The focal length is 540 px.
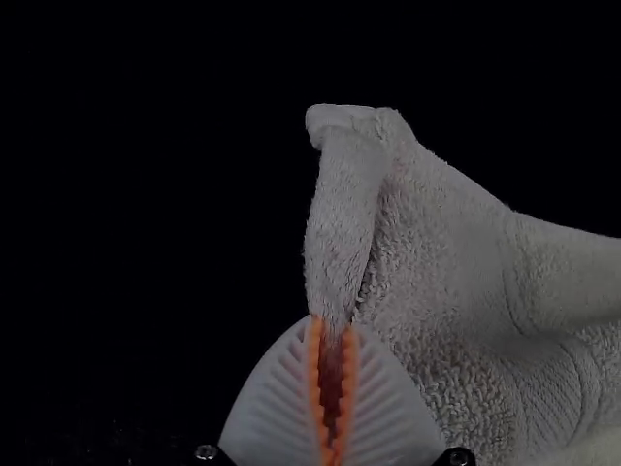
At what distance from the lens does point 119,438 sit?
17.0 cm

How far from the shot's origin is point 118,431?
171 mm

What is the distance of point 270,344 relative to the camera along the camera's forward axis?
0.19m

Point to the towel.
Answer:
[436,262]
